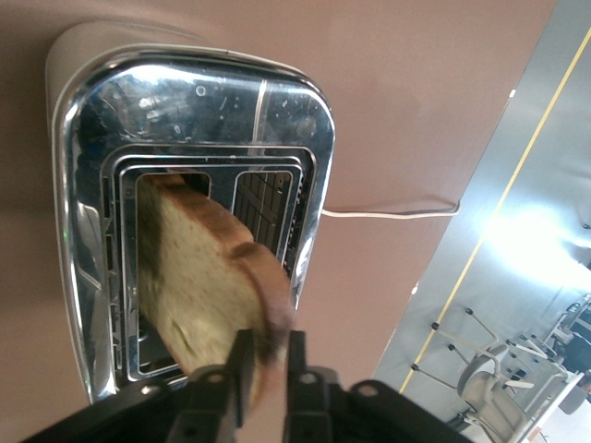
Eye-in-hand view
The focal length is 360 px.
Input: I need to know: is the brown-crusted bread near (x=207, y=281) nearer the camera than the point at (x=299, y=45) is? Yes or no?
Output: yes
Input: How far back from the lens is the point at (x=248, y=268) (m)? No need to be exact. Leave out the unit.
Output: 0.15
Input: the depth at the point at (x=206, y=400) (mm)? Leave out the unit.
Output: 106
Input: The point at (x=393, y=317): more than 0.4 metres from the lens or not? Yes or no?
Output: yes
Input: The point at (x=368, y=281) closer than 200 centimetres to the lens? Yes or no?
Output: yes
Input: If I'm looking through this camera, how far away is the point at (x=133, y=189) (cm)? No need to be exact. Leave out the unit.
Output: 17
